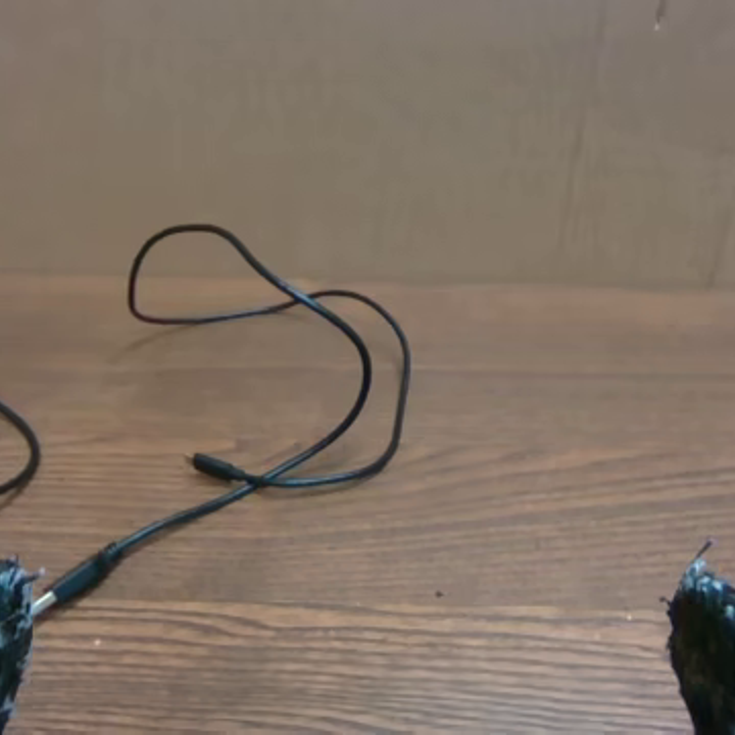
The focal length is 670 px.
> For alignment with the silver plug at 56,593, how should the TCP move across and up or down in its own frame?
You'd move 5.4 in to the left and 5.8 in down.
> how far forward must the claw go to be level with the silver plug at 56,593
About 5.9 in.
